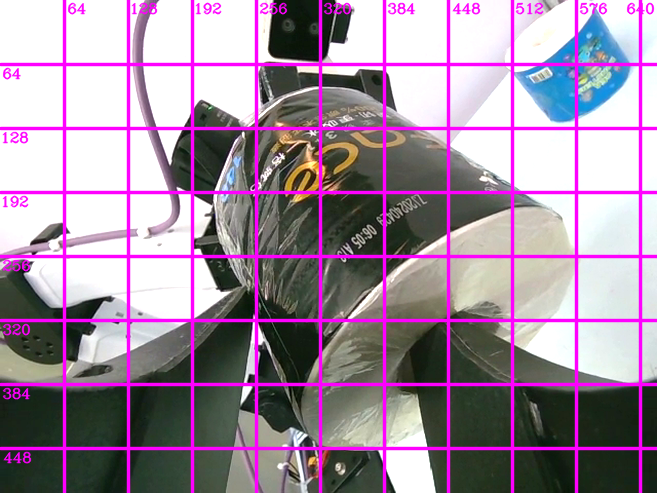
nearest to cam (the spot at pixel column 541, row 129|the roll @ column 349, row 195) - The roll @ column 349, row 195.
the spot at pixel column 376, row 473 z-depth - 452 millimeters.
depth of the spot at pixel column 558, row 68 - 474 millimeters.
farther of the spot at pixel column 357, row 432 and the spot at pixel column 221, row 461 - The spot at pixel column 357, row 432.
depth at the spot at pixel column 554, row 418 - 50 millimeters.
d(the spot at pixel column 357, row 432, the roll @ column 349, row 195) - 77 millimeters.
